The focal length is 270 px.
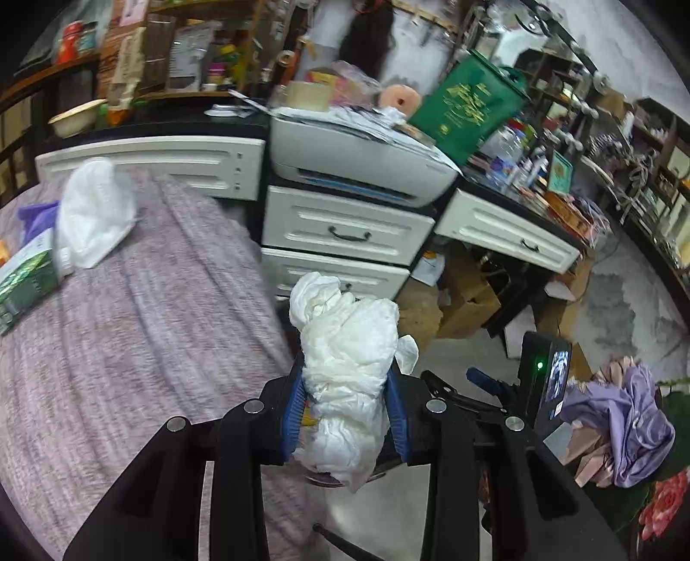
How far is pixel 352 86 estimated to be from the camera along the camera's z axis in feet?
1.68

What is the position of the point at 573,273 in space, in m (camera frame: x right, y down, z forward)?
(1.271, -0.095, 1.073)

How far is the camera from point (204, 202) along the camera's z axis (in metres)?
0.28

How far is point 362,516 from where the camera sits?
23.55 inches

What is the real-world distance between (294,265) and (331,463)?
636 mm

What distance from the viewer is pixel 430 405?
7.7 centimetres

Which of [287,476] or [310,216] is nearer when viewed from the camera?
[287,476]

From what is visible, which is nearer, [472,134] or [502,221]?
[472,134]

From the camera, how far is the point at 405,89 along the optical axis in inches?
25.50

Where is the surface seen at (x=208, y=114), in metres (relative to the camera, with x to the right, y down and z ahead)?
(-0.311, -0.398, 0.441)

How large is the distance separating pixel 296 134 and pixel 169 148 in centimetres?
28.2

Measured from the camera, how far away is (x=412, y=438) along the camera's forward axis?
67mm

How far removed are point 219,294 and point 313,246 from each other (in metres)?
0.49

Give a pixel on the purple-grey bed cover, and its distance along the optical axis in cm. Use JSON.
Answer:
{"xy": [130, 324], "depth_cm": 15.7}

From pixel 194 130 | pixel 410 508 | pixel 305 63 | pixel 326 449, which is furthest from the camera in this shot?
pixel 410 508

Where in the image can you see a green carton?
[26,281]

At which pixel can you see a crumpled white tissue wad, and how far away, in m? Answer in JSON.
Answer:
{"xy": [345, 358], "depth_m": 0.107}

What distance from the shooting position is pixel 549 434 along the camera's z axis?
141mm

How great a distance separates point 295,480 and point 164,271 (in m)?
0.20

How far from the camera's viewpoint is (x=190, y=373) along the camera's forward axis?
154 mm
